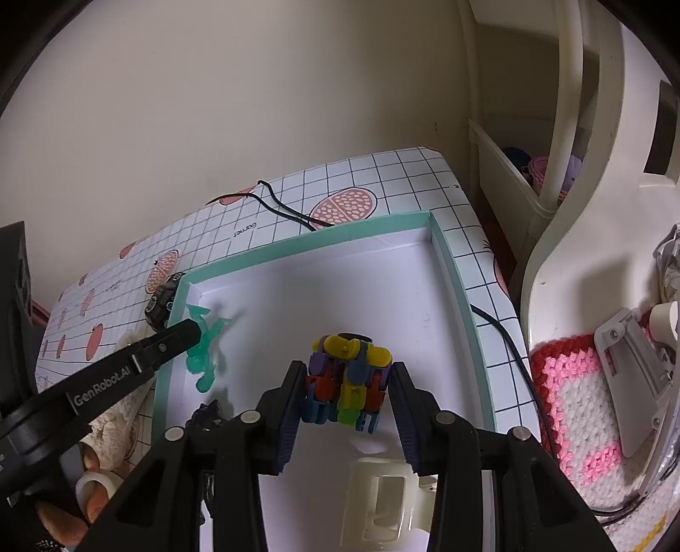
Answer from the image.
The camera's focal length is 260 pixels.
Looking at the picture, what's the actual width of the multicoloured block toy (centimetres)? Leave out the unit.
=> 3.4
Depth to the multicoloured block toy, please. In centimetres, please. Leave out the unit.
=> 10.2
